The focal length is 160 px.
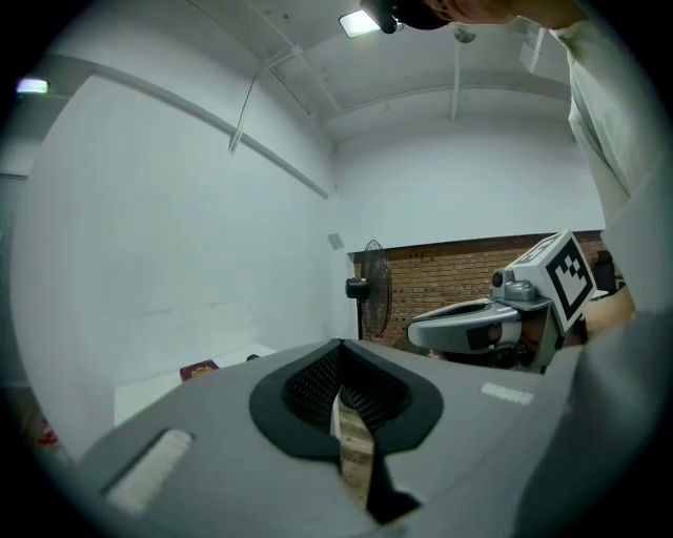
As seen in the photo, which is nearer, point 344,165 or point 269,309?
point 269,309

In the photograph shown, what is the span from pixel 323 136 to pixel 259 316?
208.9 centimetres

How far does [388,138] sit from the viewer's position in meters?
1.58

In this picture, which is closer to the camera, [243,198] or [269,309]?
[243,198]

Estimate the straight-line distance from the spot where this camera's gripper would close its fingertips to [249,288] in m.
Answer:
0.92

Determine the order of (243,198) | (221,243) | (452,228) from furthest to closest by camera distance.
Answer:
(452,228) > (243,198) > (221,243)

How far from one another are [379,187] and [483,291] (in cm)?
163.9

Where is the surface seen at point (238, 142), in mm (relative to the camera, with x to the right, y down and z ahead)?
(-620, -785, 733)

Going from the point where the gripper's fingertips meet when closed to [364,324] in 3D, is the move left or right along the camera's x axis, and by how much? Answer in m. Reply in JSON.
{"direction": "right", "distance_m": 0.201}

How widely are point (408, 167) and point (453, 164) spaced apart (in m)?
0.51

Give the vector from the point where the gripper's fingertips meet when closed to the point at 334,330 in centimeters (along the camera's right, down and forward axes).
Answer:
(-4.6, 67.5, 167.5)

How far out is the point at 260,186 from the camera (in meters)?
0.94

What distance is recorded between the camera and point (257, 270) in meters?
0.92

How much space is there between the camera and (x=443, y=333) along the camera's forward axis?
0.12 meters

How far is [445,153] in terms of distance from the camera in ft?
4.36

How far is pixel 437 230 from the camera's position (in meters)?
1.44

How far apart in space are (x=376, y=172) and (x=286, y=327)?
1848 mm

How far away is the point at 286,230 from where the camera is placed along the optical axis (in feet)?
3.88

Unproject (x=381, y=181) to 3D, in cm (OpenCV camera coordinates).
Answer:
(49.0, -99.7, 164.4)

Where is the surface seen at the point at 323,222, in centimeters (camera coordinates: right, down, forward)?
(-16.3, -51.1, 170.3)

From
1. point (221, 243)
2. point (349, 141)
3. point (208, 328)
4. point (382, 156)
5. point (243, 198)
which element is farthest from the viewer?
point (349, 141)

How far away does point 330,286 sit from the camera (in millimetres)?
1767

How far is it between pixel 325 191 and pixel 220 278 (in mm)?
1378

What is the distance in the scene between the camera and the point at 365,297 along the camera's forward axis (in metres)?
1.18

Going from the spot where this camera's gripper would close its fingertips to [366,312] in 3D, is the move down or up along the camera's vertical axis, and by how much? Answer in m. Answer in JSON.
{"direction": "down", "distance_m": 0.289}

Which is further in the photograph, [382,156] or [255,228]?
[382,156]

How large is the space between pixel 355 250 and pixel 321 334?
3.239 feet
